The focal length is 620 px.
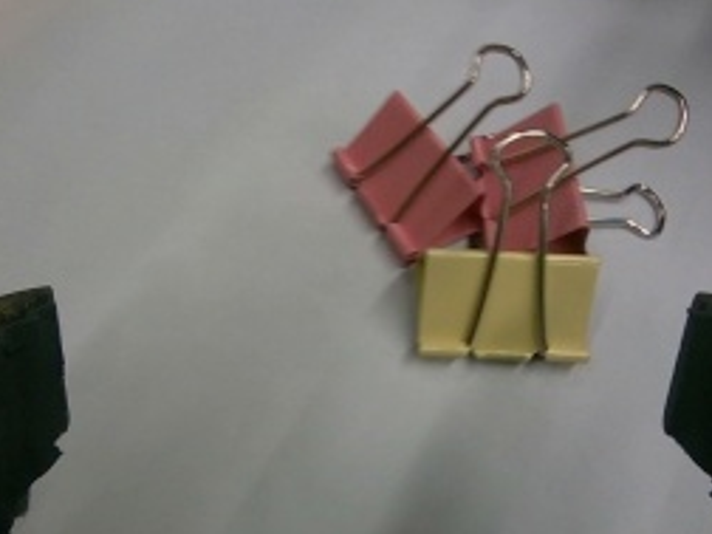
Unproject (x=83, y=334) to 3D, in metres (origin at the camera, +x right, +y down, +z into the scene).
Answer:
(-0.071, 0.018, 0.154)

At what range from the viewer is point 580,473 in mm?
150

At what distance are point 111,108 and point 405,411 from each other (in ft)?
0.44

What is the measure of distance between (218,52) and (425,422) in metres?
0.14

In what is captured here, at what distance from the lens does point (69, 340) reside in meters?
0.15

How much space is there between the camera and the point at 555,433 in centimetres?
15.4

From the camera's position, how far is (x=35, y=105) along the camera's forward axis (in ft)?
0.63

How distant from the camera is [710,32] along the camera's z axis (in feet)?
0.79

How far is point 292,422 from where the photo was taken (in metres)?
0.15

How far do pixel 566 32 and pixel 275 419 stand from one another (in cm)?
17.7

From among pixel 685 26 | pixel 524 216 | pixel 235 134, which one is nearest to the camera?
pixel 524 216

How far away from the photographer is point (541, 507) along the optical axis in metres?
0.14

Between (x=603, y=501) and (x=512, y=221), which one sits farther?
(x=512, y=221)

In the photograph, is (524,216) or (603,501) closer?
(603,501)

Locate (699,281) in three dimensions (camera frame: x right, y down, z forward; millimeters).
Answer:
(97, 4, 182)

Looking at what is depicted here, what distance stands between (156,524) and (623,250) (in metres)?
0.15

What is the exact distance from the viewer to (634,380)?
0.16 meters
